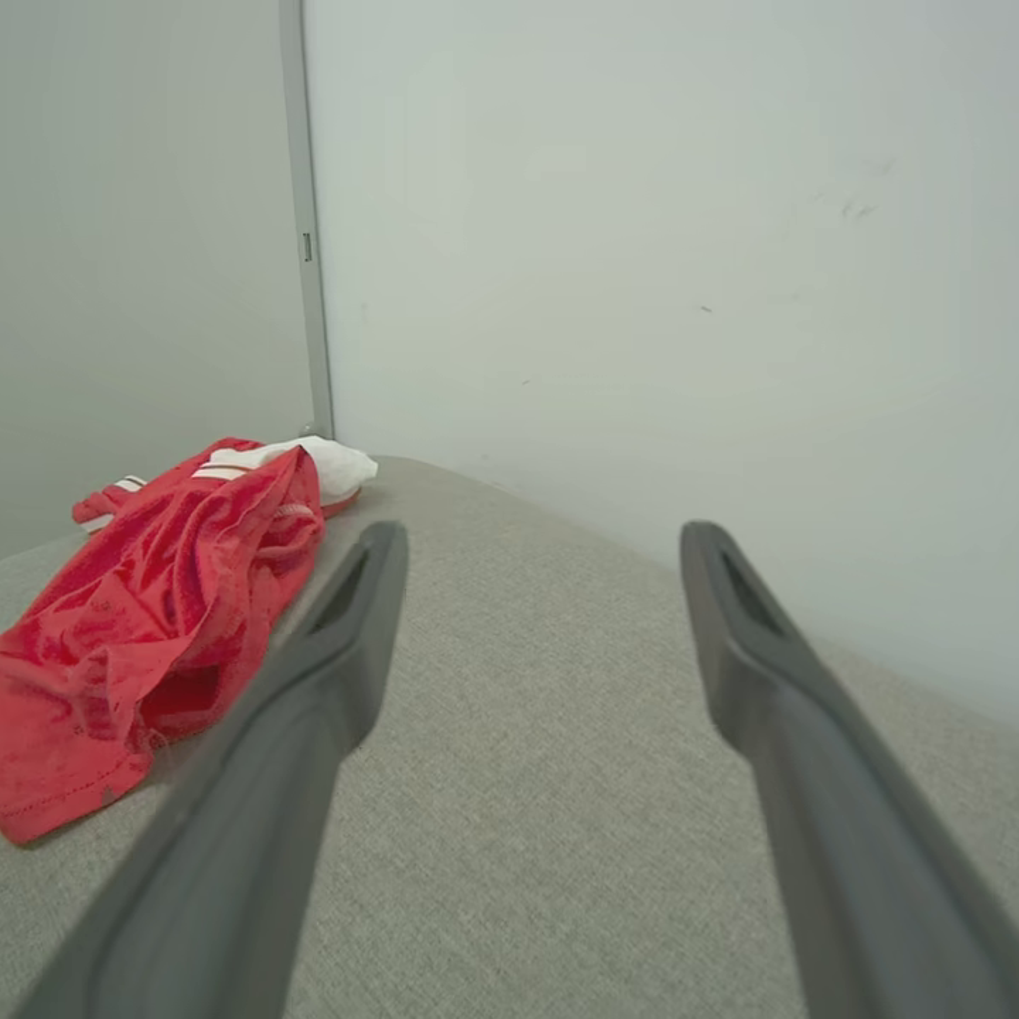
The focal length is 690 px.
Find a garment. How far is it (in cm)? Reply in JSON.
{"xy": [128, 655], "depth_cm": 29.5}
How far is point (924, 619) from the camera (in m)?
0.534
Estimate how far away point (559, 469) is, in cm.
75.7
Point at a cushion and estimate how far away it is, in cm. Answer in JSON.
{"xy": [544, 875], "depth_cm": 27.1}
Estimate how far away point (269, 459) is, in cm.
48.1
